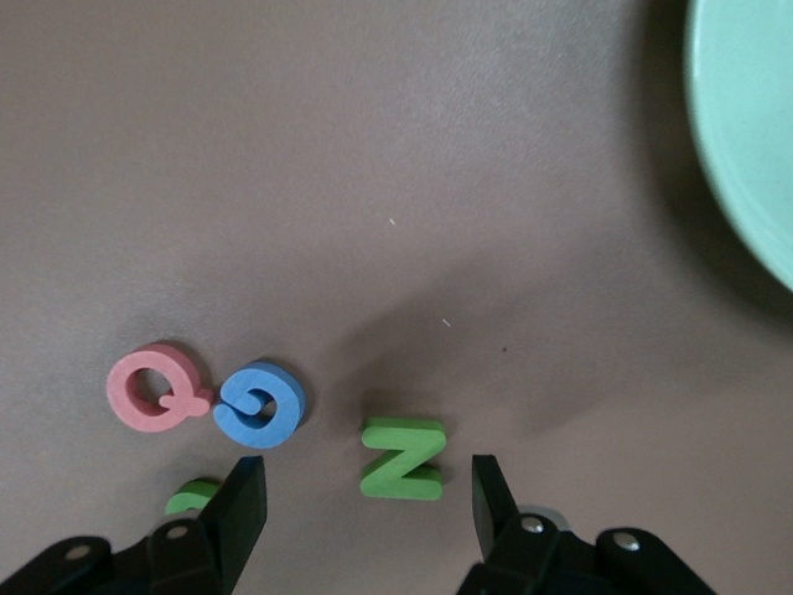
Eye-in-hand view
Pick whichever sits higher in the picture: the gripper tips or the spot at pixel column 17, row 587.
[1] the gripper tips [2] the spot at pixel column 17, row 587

1

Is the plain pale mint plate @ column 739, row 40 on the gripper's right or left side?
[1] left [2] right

2

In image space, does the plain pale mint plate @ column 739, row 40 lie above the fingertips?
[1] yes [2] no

1

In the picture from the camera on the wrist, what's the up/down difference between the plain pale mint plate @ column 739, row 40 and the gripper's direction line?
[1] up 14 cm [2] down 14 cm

1

